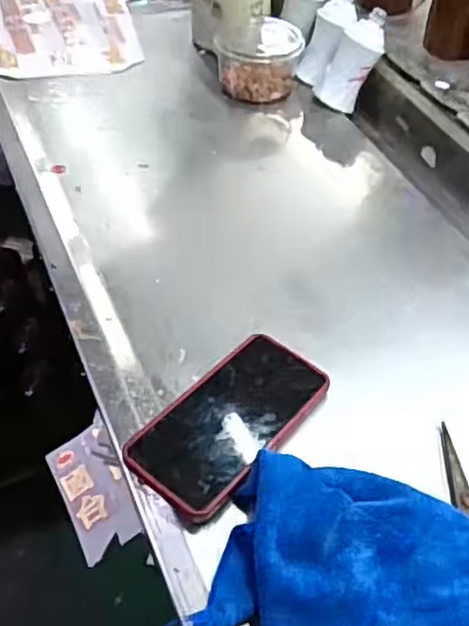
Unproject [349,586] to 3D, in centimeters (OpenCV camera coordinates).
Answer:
(7.3, 17.4, 41.1)

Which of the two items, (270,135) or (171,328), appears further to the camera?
(270,135)

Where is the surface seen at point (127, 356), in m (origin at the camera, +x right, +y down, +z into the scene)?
(-0.090, 0.037, 0.549)

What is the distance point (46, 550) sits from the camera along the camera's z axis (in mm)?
1076

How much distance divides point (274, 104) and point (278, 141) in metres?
0.09

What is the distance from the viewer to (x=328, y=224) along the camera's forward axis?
0.71 meters

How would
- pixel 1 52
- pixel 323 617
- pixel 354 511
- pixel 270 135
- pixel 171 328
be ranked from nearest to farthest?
pixel 323 617 → pixel 354 511 → pixel 171 328 → pixel 270 135 → pixel 1 52

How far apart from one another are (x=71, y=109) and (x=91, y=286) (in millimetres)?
327

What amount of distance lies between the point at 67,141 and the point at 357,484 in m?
0.53

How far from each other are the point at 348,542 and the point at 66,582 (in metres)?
0.77

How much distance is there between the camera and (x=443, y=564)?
0.43 m

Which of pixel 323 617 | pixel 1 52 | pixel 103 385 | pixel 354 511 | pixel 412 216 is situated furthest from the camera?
pixel 1 52

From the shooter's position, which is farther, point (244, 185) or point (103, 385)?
point (244, 185)

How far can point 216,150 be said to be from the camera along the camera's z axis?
2.581 feet

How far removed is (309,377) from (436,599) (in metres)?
0.19

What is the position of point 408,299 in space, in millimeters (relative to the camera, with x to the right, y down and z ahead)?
(168, -13, 635)

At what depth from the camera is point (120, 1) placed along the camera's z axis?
3.461ft

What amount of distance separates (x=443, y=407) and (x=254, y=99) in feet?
1.62

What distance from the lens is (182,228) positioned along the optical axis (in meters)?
0.68

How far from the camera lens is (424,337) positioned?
2.010ft

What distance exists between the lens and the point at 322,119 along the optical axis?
855 millimetres

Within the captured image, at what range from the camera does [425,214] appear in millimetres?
725
